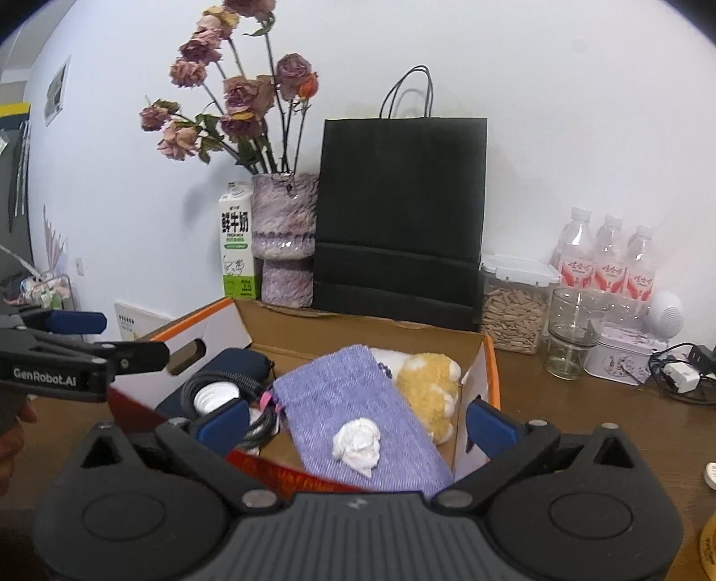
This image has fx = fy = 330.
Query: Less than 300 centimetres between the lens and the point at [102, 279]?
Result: Yes.
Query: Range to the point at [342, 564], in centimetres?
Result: 4.0 centimetres, roughly.
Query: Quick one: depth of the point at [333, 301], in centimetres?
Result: Roughly 53.5 centimetres from the viewpoint.
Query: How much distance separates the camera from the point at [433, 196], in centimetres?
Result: It's about 42.3 centimetres away.
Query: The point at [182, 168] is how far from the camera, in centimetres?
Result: That's 71.4 centimetres.
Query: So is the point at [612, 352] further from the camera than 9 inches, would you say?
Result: Yes.
